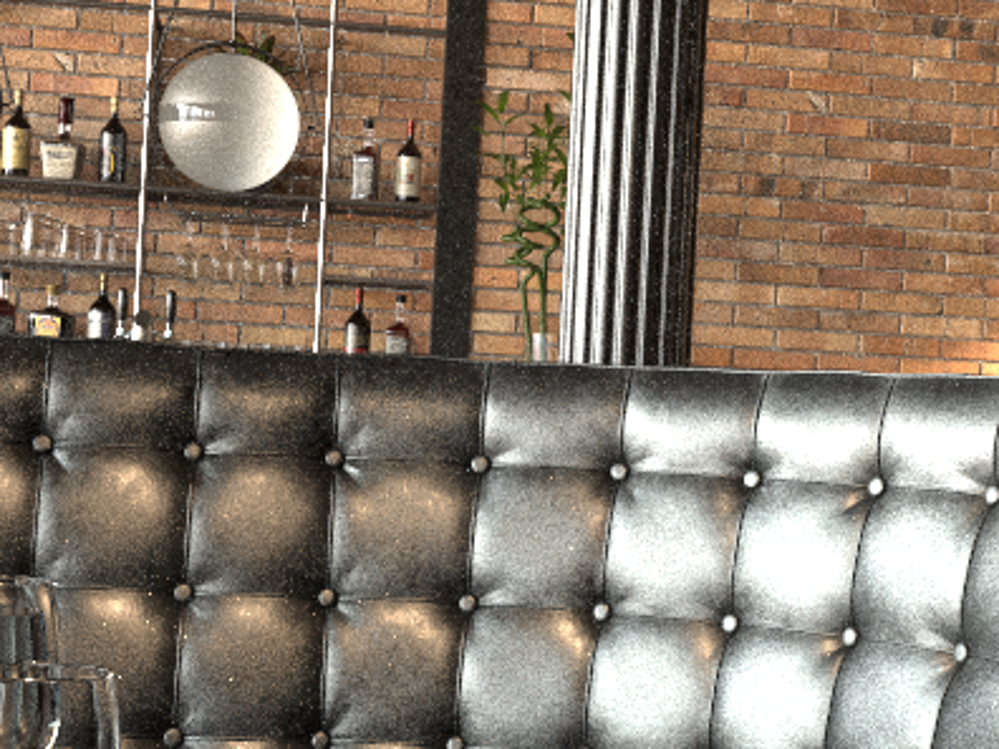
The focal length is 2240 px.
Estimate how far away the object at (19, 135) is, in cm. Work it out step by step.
Edges: (17, 102), (17, 177)
Actual span ≈ 23.9 cm
Span in pixels = 177 - 102 = 75 px
Distance = focal length * actual span / span in pixels = 2240 * 23.9 / 75 = 713.8 cm
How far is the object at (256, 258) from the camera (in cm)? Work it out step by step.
Edges: (256, 225), (258, 285)
Actual span ≈ 19.4 cm
Span in pixels = sqrt((258 - 256)^2 + (285 - 225)^2) = 60 px
Distance = focal length * actual span / span in pixels = 2240 * 19.4 / 60 = 724.3 cm
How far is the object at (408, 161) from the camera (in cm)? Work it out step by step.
Edges: (411, 121), (407, 203)
Actual span ≈ 27.5 cm
Span in pixels = sqrt((411 - 407)^2 + (203 - 121)^2) = 82 px
Distance = focal length * actual span / span in pixels = 2240 * 27.5 / 82 = 751.2 cm
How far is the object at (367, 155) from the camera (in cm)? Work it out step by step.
Edges: (367, 119), (365, 202)
Actual span ≈ 27.5 cm
Span in pixels = sqrt((367 - 365)^2 + (202 - 119)^2) = 83 px
Distance = focal length * actual span / span in pixels = 2240 * 27.5 / 83 = 742.2 cm
